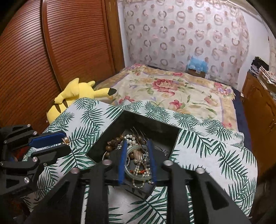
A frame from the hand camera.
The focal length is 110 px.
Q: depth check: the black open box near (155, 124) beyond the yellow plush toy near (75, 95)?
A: No
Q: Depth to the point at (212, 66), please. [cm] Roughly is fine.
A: Around 133 cm
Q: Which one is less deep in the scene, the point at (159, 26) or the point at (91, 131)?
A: The point at (91, 131)
